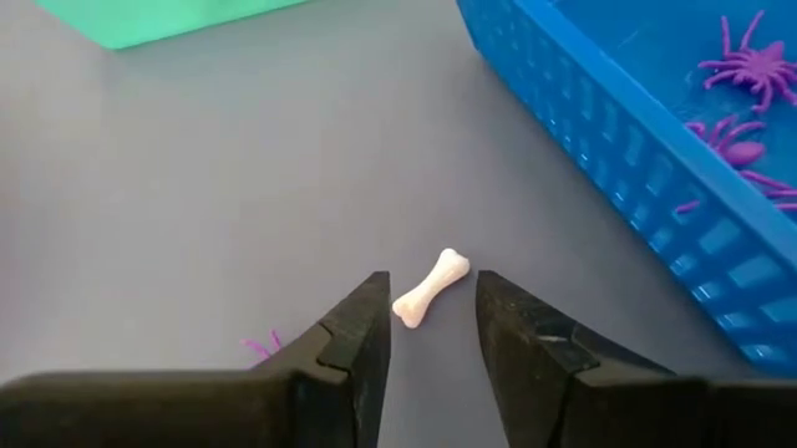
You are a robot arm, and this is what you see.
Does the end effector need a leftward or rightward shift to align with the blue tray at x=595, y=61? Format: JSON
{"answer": "right"}

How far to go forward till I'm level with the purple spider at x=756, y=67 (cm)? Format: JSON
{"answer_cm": 2.6}

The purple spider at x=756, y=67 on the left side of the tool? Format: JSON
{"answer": false}

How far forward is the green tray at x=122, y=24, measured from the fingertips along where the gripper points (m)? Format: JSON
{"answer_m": 0.111}

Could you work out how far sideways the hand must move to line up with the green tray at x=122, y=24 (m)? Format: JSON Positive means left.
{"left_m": 0.139}

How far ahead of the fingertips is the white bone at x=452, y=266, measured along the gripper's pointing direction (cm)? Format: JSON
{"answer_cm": 1.0}

